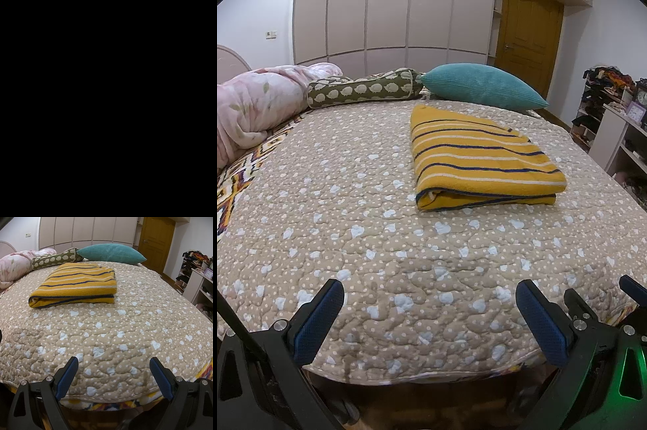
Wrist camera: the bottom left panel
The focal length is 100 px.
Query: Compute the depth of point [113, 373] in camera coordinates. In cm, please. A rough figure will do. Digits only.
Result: 12
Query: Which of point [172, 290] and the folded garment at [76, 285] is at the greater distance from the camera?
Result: point [172, 290]
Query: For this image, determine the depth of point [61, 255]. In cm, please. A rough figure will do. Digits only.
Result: 51
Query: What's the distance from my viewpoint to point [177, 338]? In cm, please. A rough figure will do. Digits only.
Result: 16
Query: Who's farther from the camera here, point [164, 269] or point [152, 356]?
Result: point [164, 269]
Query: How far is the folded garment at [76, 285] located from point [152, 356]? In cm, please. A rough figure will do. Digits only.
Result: 20
